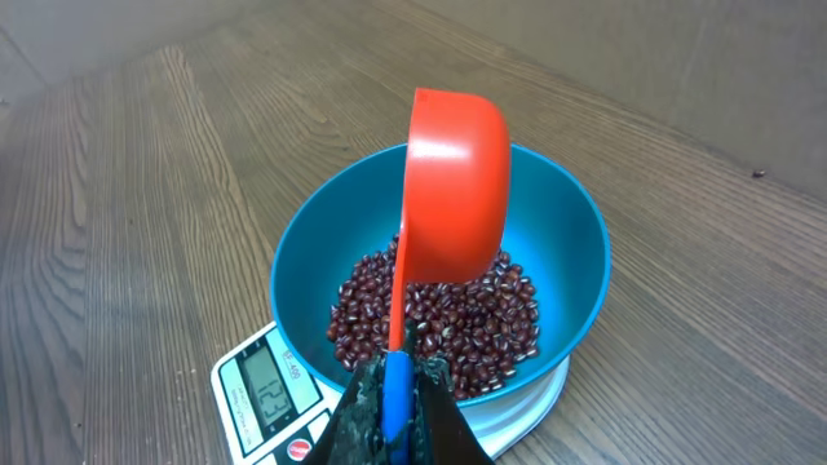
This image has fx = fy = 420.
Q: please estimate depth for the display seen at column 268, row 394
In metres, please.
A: 0.266 metres.
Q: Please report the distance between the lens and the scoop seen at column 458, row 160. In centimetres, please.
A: 10.9 centimetres.
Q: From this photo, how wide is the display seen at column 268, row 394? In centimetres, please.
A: 2.3 centimetres.
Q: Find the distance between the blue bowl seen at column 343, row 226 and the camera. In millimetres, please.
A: 272 millimetres.
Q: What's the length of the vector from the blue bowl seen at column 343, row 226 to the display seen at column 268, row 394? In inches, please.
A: 4.6 inches.
